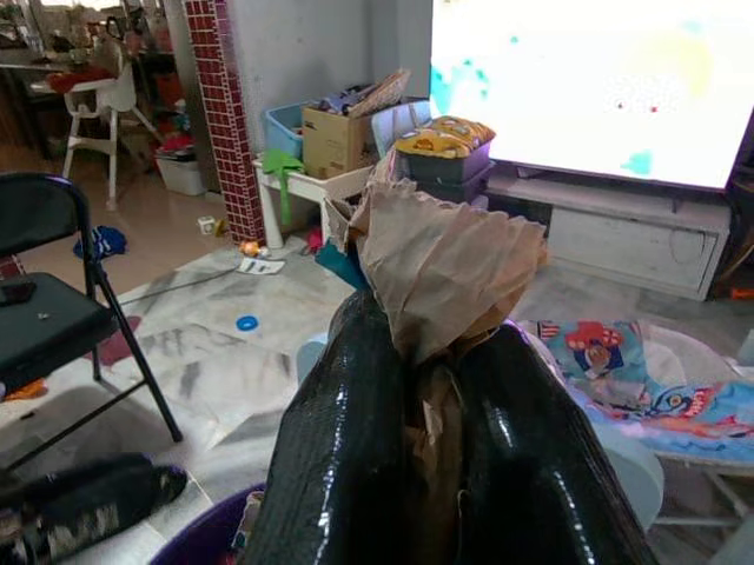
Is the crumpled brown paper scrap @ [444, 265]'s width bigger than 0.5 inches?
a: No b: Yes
b
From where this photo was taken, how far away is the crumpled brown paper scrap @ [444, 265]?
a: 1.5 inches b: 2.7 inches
b
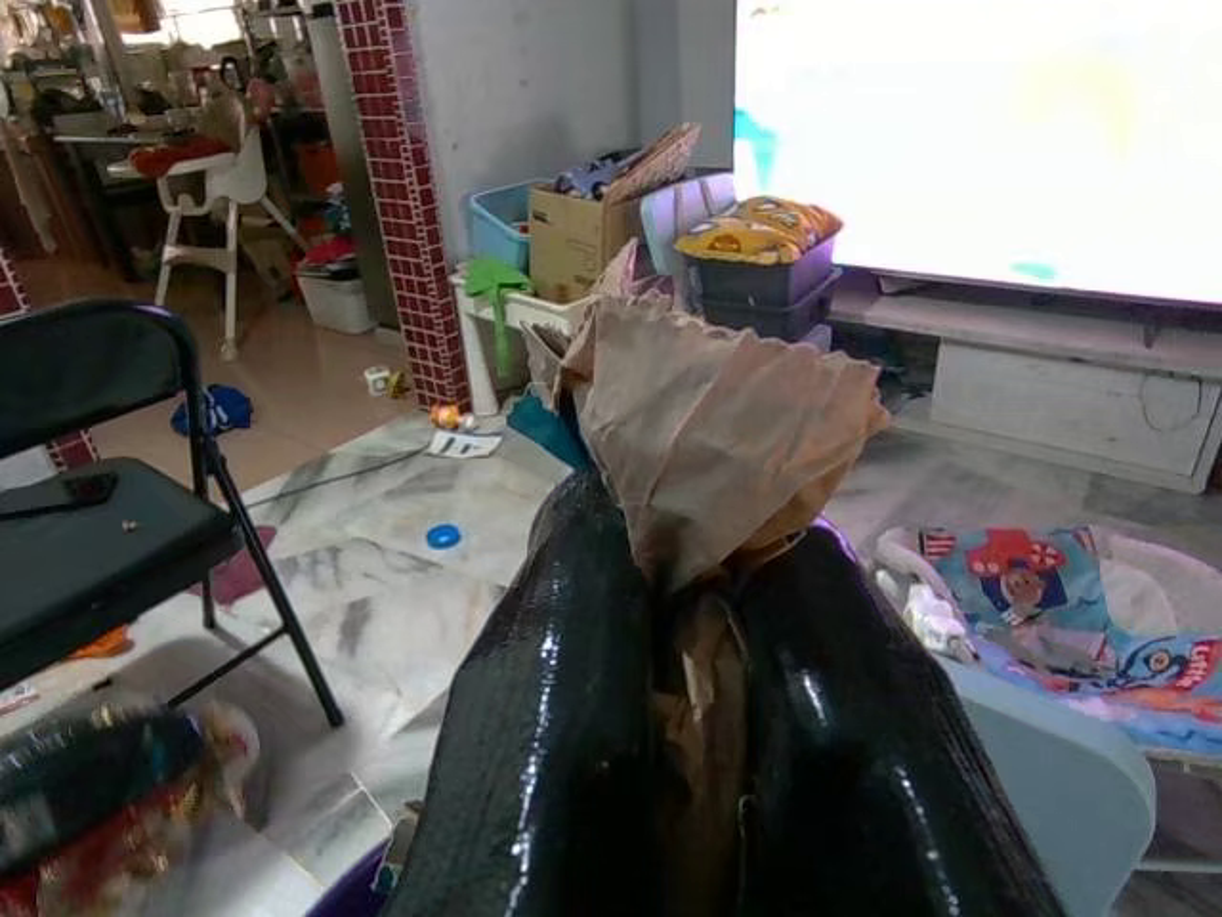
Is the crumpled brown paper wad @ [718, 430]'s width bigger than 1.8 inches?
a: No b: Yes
a
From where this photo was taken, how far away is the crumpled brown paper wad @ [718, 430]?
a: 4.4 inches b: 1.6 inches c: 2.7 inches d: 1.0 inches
c
